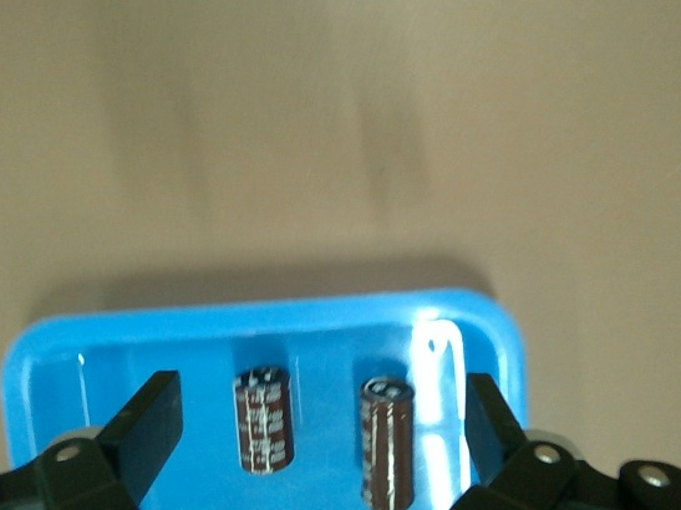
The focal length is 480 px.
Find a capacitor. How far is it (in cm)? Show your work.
Position in the image: (264, 418)
Edge pixels: (260, 368), (268, 474)
Size in the image = sqrt((268 - 260)**2 + (474 - 368)**2) = 106 px
True size ~ 5.2 cm
Distance from the camera = focal length * true size / size in the image = 480 * 5.2 / 106 = 23.5 cm
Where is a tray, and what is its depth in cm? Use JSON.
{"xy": [262, 329], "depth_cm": 23.3}
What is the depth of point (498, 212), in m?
0.26
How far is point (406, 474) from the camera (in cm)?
24.7
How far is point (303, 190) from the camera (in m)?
0.26
